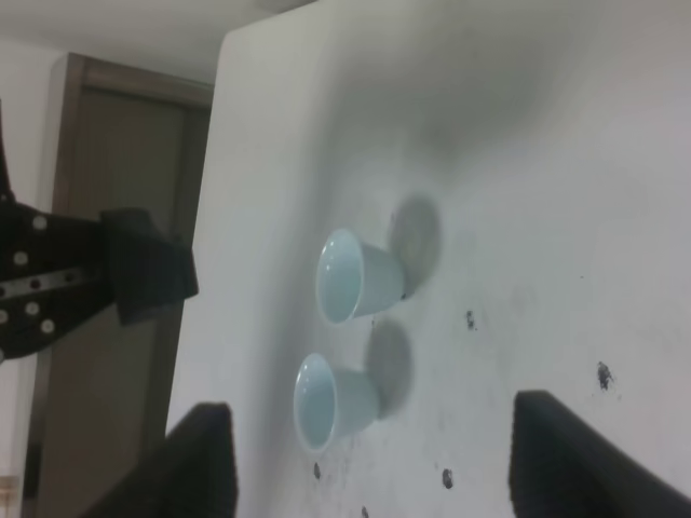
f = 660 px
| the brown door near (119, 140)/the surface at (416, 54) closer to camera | The surface at (416, 54) |
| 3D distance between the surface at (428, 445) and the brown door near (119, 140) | 128.2 cm |
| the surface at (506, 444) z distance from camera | 30.3 cm |
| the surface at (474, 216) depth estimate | 33.8 cm |
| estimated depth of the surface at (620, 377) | 25.5 cm |
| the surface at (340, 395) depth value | 36.5 cm |
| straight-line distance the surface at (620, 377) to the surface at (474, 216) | 11.4 cm |
